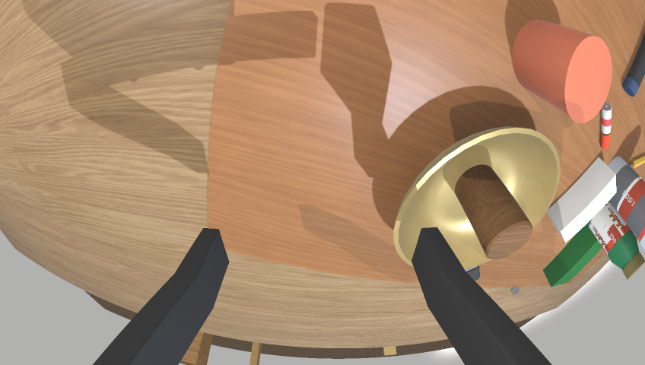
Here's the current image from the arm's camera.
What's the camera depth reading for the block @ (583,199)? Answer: 13.7 cm
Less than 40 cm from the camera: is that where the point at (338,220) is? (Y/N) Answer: Y
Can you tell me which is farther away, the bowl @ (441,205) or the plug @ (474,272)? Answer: The plug
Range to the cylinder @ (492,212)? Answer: 11.1 cm
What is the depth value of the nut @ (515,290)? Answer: 27.0 cm
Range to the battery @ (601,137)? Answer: 11.5 cm
